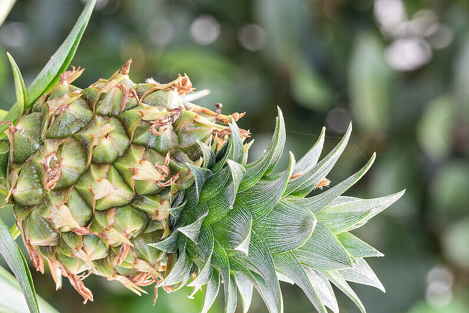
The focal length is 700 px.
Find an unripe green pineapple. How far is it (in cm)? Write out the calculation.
Position in the image: (178, 198)
Edges: (10, 149), (379, 253)
Apparent span = √((379 − 10)² + (253 − 149)²) = 383 px
True span ≈ 19.4 cm
Depth = focal length × true span / apparent span = 700 × 19.4 / 383 = 35.5 cm
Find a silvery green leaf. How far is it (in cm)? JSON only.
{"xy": [302, 282], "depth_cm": 35.1}
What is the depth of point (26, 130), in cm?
35.2
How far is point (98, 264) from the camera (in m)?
0.37
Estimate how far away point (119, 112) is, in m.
0.36
